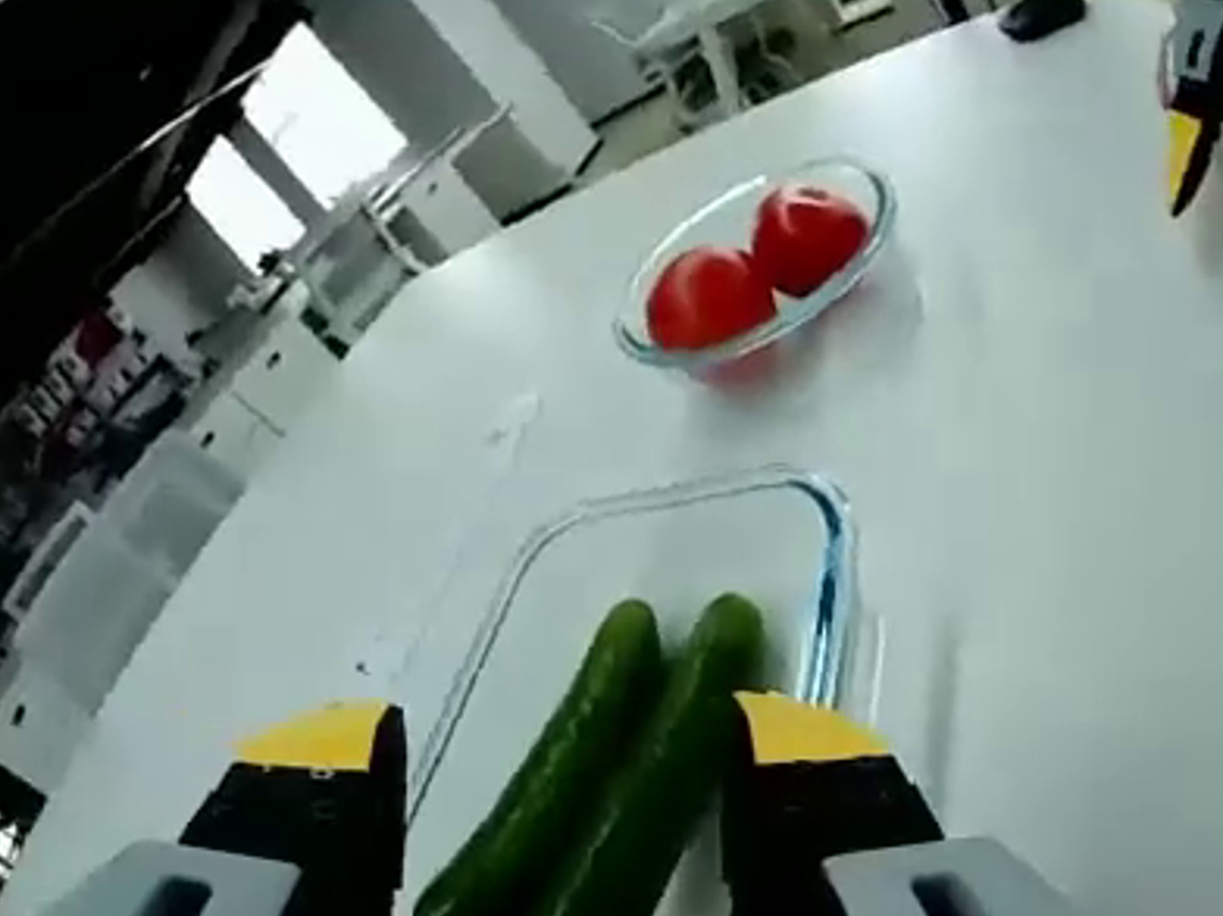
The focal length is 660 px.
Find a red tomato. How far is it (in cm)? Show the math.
Location: (708, 295)
Opposite edges: (648, 325), (757, 270)
Span in pixels = sqrt((757 - 648)^2 + (325 - 270)^2) = 122 px
True span: about 6.4 cm
Distance from the camera = focal length * true span / span in pixels = 660 * 6.4 / 122 = 34.6 cm
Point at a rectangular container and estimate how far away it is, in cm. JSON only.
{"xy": [771, 536], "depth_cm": 26.8}
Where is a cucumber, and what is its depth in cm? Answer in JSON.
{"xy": [595, 905], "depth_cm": 13.8}
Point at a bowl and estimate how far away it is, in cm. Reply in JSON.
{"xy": [720, 223], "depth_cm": 42.3}
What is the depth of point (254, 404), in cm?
214.6
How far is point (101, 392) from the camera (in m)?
5.29
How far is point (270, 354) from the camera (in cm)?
224.0
